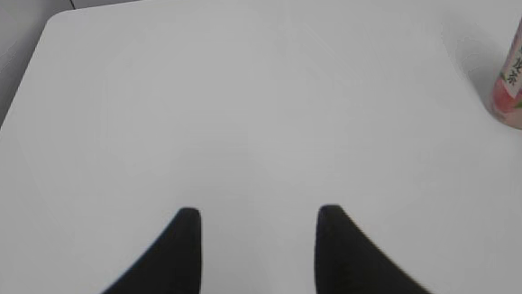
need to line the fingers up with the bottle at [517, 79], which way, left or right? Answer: right
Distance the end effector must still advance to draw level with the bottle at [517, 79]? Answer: approximately 32.0 centimetres
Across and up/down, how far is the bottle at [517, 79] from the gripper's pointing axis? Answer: right: 25.8 centimetres, down: 5.4 centimetres
